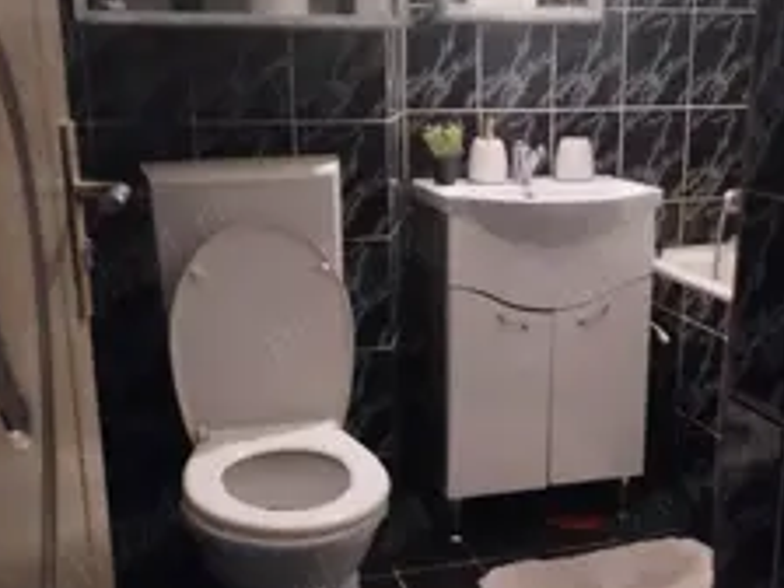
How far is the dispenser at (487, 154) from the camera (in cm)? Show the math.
Endpoints: (487, 115), (487, 184)
Actual size ≈ 17.3 cm
Size in pixels = 184 − 115 = 69 px
Focal length ≈ 1050 px
Depth = focal length × actual size ÷ size in pixels = 1050 × 17.3 ÷ 69 = 263.3 cm
